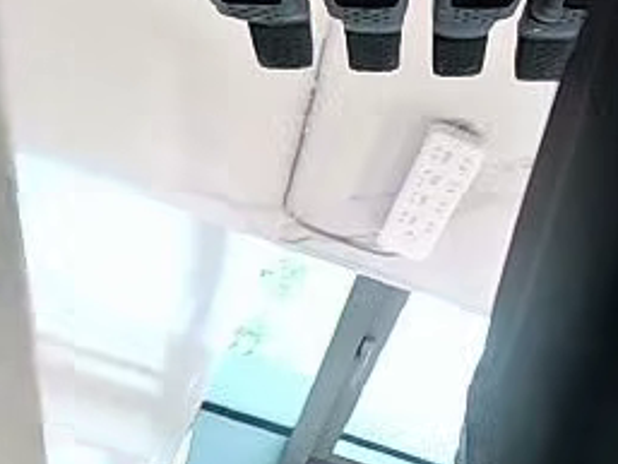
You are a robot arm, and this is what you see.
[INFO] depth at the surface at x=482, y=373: 85 mm.
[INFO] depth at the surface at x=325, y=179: 969 mm.
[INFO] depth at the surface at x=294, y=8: 139 mm.
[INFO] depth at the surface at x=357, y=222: 1019 mm.
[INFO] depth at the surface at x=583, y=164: 52 mm.
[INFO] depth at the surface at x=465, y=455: 84 mm.
